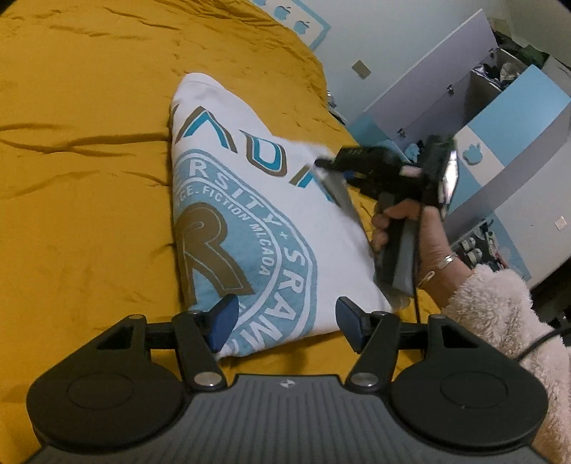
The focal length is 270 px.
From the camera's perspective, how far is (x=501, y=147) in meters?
1.151

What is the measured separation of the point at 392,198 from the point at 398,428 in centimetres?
31.0

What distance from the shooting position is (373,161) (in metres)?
0.304

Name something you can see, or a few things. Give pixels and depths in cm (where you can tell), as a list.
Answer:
- yellow bedspread (82, 178): 15.4 cm
- fluffy sleeve (499, 303)
- white T-shirt (257, 214)

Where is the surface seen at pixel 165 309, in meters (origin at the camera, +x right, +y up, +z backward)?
(-0.076, -0.044, -0.152)

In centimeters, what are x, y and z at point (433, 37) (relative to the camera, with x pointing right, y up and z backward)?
(120.4, 165.4, -144.5)

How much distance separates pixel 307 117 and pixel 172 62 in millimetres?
436

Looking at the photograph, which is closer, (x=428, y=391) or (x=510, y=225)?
(x=428, y=391)

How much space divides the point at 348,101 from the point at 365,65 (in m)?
0.357

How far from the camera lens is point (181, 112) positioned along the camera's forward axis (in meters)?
0.255

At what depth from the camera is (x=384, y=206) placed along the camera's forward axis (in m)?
0.324

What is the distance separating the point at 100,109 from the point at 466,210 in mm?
1816

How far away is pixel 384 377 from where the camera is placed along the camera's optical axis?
0.061 metres

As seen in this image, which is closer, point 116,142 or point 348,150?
point 116,142

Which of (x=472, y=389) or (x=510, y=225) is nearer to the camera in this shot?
(x=472, y=389)

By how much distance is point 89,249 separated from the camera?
0.442 feet

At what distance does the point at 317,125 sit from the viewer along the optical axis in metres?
0.733

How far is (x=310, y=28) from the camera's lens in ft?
4.581
